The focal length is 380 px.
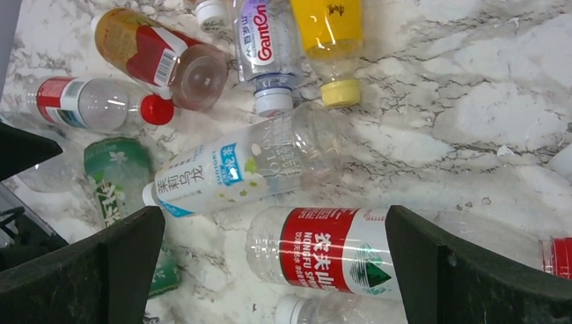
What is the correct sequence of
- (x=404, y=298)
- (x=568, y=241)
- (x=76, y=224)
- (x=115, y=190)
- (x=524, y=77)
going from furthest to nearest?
(x=76, y=224)
(x=115, y=190)
(x=524, y=77)
(x=568, y=241)
(x=404, y=298)

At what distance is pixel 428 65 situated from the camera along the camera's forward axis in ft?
0.96

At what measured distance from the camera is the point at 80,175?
52.2cm

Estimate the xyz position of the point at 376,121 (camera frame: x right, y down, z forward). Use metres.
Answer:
(0.074, -0.033, 0.314)

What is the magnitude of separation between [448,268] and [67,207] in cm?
57.0

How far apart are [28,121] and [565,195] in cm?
62.1

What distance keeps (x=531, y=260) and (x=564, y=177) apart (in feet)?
0.17

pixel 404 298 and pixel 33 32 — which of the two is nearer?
pixel 404 298

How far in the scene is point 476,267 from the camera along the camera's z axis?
83 mm

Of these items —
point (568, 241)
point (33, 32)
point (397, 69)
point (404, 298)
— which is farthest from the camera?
point (33, 32)

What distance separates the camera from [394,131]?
1.002 ft

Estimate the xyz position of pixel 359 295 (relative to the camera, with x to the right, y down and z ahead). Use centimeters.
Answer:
(5.2, 9.4, 26.7)

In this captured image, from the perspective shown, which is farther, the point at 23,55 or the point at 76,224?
the point at 23,55

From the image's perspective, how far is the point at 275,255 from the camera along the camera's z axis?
28.7 cm

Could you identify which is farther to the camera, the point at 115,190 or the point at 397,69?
the point at 115,190

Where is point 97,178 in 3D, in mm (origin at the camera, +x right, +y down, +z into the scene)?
(-198, 17, 401)

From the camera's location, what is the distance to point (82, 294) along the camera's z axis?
91 mm

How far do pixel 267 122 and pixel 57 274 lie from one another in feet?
0.75

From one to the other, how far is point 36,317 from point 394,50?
295mm

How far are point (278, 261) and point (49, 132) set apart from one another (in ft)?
1.39

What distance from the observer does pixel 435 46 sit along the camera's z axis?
29.1 centimetres

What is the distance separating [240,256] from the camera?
0.38m

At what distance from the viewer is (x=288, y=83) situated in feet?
1.06
